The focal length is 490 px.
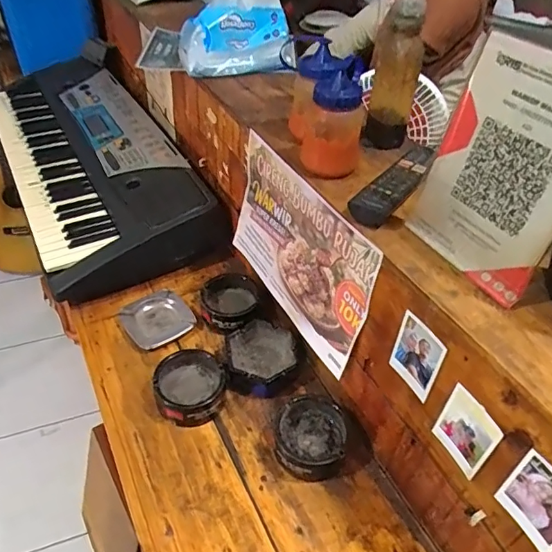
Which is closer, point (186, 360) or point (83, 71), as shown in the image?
point (186, 360)

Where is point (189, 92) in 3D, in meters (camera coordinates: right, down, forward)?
(-0.170, -0.361, 0.948)

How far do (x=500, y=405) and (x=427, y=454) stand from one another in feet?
0.54

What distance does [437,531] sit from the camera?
58.1cm

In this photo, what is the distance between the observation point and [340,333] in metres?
0.64

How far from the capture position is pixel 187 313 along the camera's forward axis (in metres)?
0.83

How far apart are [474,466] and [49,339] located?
5.838 feet

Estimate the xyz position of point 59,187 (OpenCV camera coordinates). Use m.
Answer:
(-0.447, -0.183, 0.990)

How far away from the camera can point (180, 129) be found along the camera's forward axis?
1.10m

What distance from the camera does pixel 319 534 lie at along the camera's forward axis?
1.951ft

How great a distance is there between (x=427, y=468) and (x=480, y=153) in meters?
0.36

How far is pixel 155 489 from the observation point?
0.62 meters

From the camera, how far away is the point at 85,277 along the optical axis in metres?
0.83

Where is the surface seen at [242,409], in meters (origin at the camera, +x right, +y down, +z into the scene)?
(-0.049, 0.196, 0.714)

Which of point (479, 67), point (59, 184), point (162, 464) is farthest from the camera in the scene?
point (59, 184)

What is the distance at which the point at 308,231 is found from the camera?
668 mm

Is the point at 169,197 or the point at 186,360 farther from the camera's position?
the point at 169,197

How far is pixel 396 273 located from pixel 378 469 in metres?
0.29

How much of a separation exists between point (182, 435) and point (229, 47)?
681mm

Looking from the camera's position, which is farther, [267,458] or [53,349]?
[53,349]

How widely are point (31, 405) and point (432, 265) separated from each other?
1882mm

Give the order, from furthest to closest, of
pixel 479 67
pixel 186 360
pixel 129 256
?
pixel 129 256
pixel 186 360
pixel 479 67

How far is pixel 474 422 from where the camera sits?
470 mm
